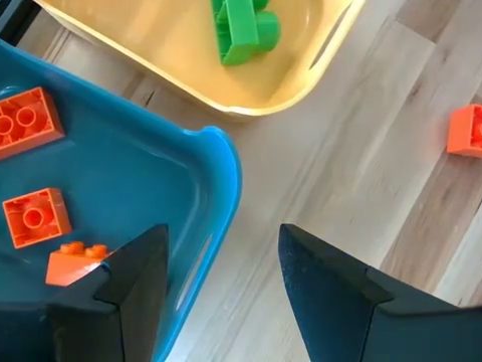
Am I supposed to move up or down in my camera frame to point at the green block seen at column 242, row 29? Up
Can you tell how far the green block seen at column 242, row 29 is from the camera? Around 21.5 centimetres
In this wrist-cam shot, is the green block seen at column 242, row 29 right of the fingers? True or false? True
